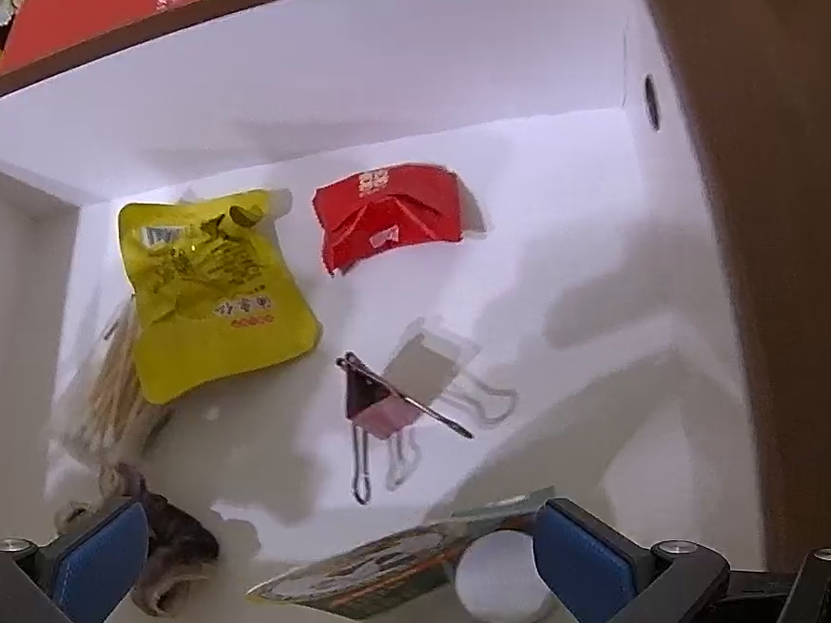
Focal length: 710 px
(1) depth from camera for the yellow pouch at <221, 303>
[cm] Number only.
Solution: 32.0
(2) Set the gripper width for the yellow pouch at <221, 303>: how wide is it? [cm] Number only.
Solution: 7.1
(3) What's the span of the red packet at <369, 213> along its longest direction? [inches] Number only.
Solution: 2.4
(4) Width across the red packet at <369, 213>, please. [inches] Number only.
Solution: 1.4
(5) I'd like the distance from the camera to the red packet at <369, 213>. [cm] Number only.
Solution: 29.9
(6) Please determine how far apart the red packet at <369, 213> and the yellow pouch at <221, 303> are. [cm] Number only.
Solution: 7.9
